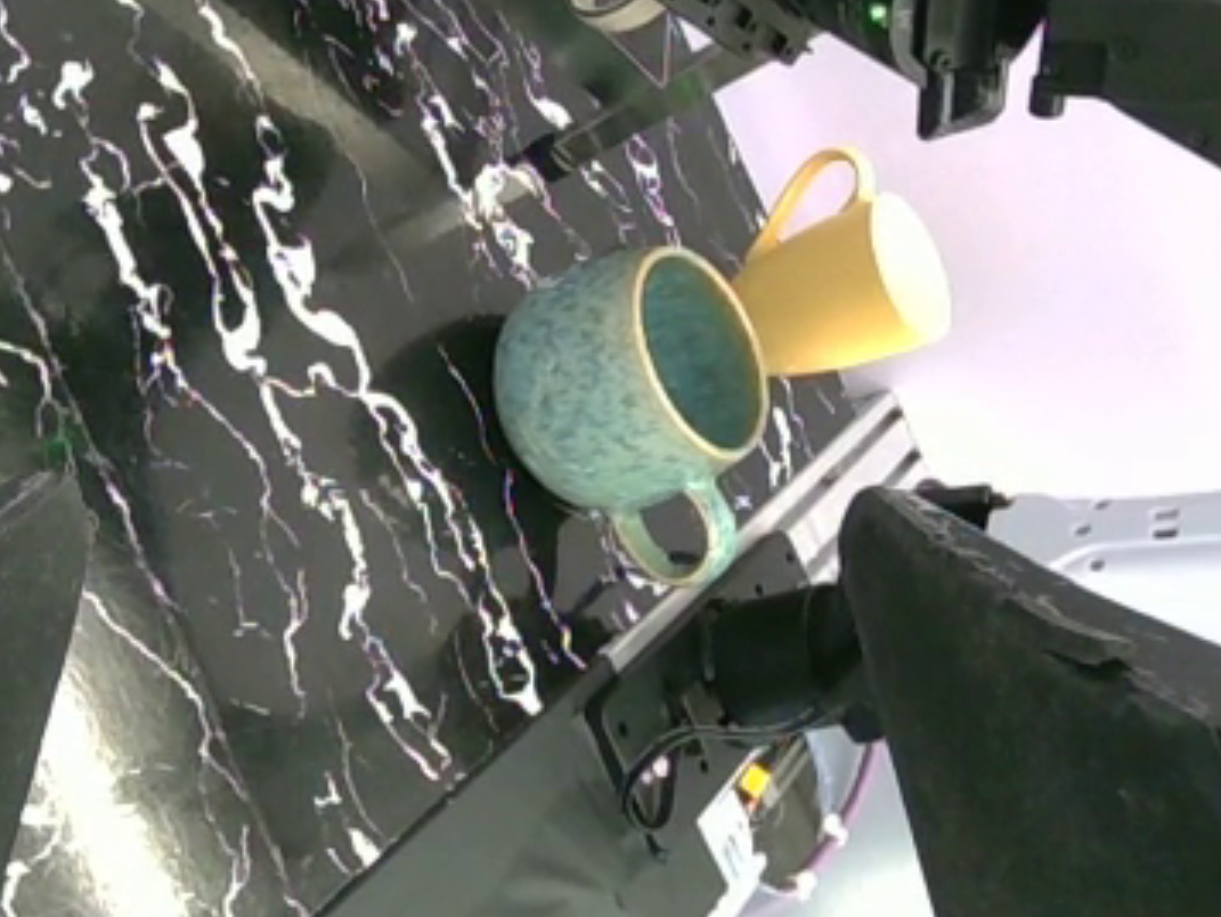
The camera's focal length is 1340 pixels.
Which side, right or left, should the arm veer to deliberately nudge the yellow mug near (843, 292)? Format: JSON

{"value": "right"}

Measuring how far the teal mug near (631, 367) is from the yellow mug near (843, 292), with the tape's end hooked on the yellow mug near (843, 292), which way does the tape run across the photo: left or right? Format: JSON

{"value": "left"}

